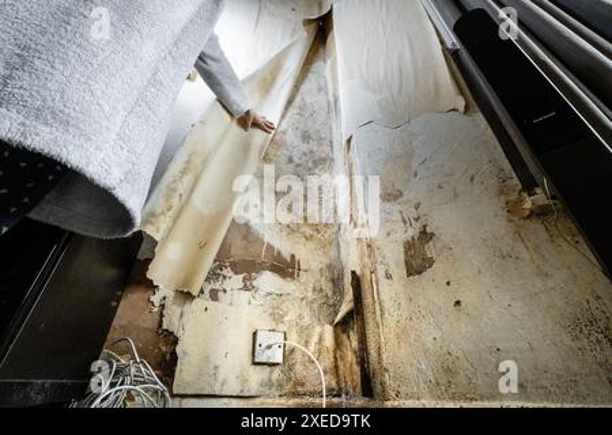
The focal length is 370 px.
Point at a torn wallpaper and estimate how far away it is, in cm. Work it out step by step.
Pixel: (214, 176)
Opposite edges: (157, 282), (312, 23)
Apparent size = sqrt((312 - 157)^2 + (282 - 23)^2) = 302 px
True size: about 105.0 cm
Depth = focal length * true size / apparent size = 370 * 105.0 / 302 = 128.6 cm
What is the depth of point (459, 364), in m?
0.88
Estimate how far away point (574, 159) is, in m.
0.67
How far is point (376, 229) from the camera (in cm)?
126.3
